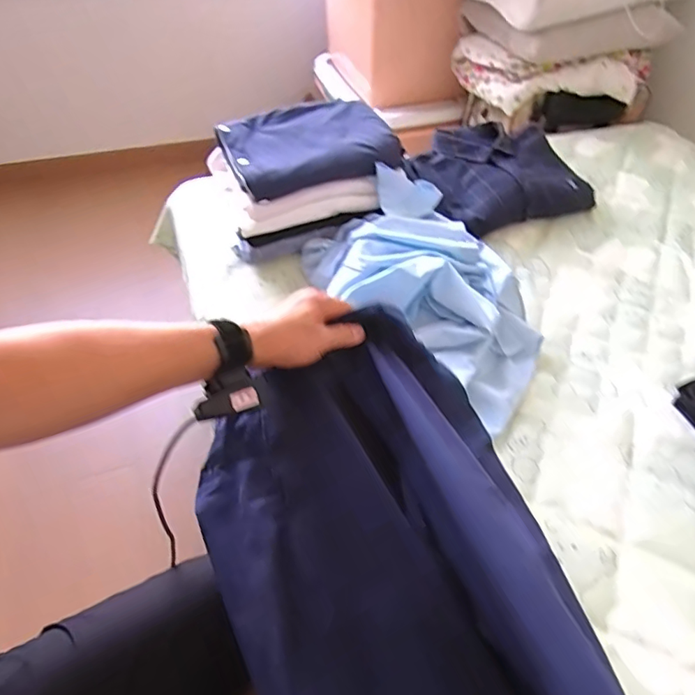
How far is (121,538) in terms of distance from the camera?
1.148 metres

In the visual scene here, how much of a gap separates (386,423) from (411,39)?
1.388 meters

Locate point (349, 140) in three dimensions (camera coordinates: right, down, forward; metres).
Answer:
(0.003, -0.339, 0.876)

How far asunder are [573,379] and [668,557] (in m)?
0.261

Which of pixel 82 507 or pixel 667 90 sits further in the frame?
pixel 667 90

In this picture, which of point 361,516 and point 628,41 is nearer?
point 361,516

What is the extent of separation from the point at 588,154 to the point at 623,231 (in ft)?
1.094

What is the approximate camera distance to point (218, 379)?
510 millimetres

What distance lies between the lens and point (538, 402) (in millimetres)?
752

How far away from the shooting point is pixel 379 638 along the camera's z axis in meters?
0.503

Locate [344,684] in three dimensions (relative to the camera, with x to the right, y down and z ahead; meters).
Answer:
(-0.003, 0.312, 0.494)

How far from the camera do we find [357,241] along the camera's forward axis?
2.637 ft

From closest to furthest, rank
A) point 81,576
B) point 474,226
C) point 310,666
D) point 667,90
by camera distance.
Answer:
point 310,666 → point 474,226 → point 81,576 → point 667,90

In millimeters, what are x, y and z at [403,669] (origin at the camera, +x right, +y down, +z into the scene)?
(52, 298, 494)

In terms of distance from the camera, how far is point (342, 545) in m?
0.528

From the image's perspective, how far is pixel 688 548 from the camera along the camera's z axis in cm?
62.0

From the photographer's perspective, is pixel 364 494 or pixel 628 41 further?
pixel 628 41

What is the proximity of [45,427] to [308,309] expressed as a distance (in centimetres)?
26.1

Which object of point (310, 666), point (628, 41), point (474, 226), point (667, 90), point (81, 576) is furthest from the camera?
point (667, 90)

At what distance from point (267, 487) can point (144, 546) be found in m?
0.757

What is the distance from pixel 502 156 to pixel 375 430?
2.323 ft

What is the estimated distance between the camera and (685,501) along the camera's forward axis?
25.92 inches

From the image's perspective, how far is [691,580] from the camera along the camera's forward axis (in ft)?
1.955
